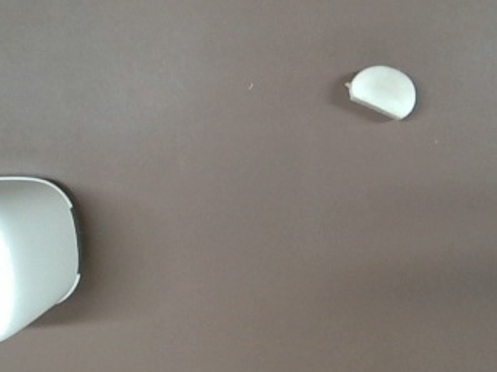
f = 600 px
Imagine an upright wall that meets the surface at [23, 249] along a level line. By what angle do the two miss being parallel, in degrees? roughly 3°
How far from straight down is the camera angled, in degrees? roughly 6°
